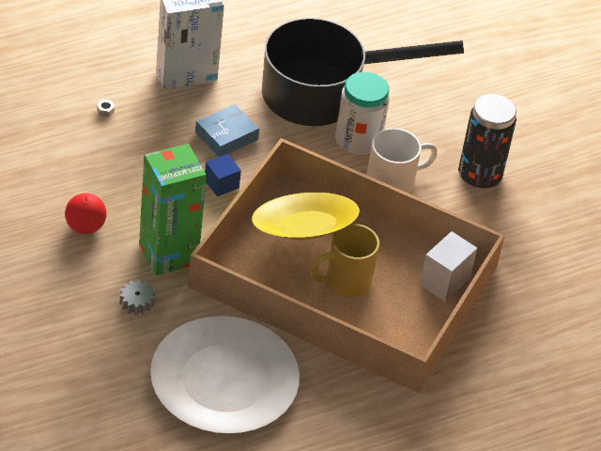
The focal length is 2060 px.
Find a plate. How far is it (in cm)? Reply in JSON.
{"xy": [224, 374], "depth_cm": 309.2}
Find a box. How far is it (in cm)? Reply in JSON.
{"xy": [189, 42], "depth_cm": 343.7}
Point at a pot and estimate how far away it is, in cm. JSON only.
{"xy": [323, 67], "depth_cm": 357.1}
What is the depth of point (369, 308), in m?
3.21
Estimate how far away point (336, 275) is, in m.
3.20
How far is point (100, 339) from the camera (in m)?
3.12
